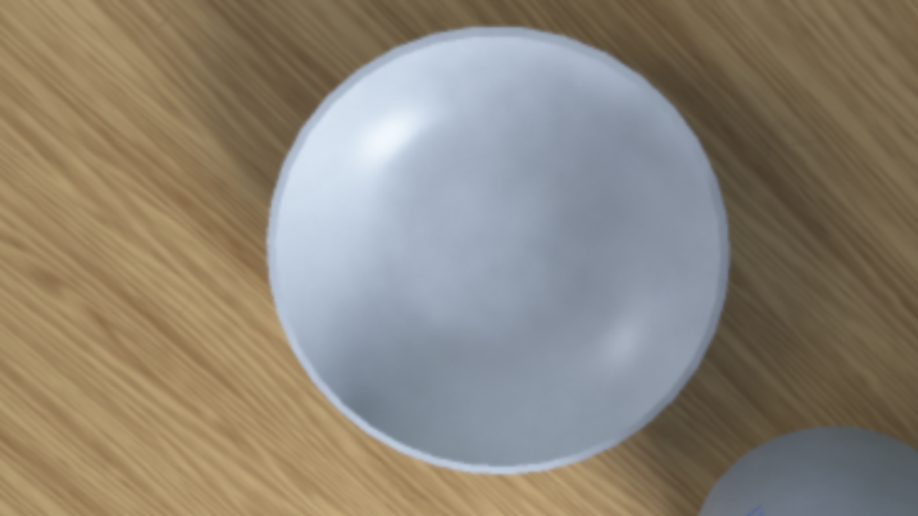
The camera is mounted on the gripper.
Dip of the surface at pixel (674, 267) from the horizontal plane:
41°
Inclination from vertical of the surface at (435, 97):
54°
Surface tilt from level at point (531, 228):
0°
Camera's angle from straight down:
17°
